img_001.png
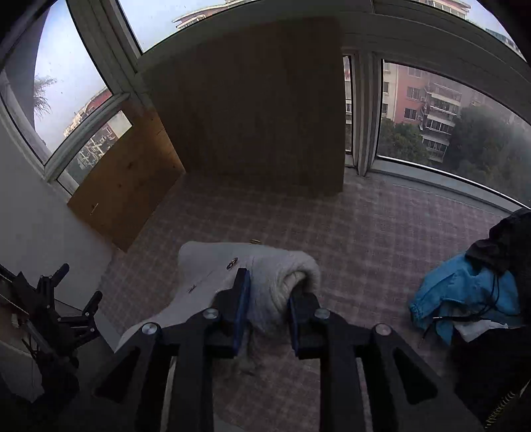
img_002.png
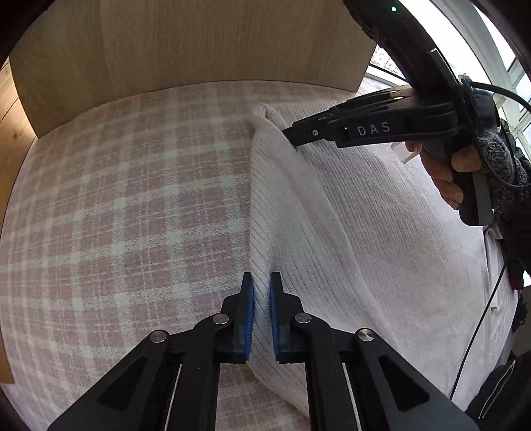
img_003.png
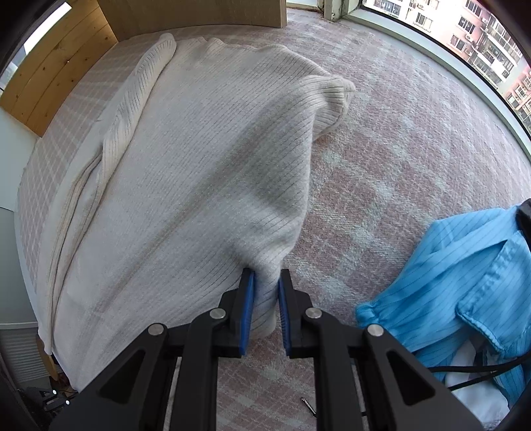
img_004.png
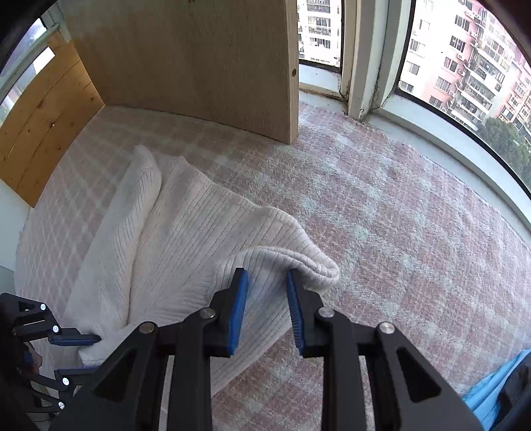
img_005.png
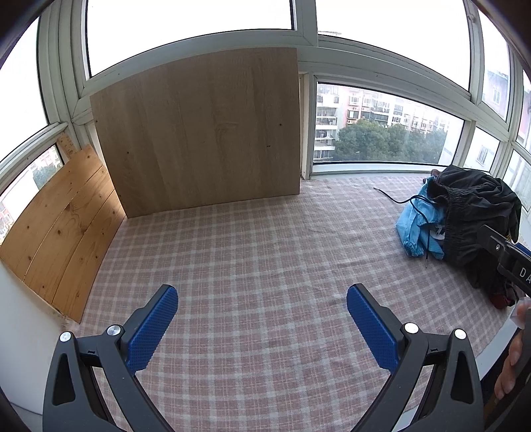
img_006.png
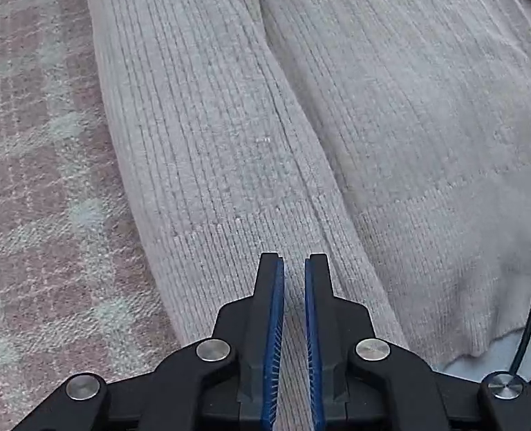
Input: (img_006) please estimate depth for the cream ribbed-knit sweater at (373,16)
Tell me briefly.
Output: Estimated at 176 millimetres.
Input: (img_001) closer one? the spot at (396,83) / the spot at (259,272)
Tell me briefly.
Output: The spot at (259,272), I think.
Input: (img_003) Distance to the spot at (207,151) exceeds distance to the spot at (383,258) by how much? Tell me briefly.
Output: Depth difference is 30 millimetres.
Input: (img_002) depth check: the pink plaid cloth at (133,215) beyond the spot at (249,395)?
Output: Yes
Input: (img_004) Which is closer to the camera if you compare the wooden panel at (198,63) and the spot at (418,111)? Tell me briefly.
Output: That's the wooden panel at (198,63).
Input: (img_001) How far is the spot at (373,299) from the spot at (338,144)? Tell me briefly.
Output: roughly 309 millimetres
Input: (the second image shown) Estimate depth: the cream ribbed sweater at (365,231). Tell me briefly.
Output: The cream ribbed sweater at (365,231) sits about 146 millimetres away.
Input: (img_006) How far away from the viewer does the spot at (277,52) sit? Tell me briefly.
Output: The camera is 161 millimetres from the spot at (277,52).
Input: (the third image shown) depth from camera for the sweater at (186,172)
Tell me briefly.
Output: About 130 millimetres.
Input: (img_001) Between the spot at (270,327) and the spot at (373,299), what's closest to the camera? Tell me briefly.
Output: Should be the spot at (270,327).
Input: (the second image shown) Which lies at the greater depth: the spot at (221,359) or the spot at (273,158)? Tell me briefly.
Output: I'd go with the spot at (273,158).
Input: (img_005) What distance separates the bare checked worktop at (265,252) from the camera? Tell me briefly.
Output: About 441 millimetres.
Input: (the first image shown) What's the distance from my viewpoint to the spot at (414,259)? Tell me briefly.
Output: The camera is 340 millimetres from the spot at (414,259).
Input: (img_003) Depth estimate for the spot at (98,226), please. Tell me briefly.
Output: Depth: 143 millimetres.
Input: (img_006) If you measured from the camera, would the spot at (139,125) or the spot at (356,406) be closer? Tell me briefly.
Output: It looks like the spot at (356,406) is nearer.
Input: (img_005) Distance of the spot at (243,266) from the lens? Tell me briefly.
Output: Depth: 417 millimetres.
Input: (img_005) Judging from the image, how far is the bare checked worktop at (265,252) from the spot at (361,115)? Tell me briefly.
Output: Estimated: 556 millimetres.
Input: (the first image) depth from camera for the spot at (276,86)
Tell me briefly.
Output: Looks like 323 millimetres.
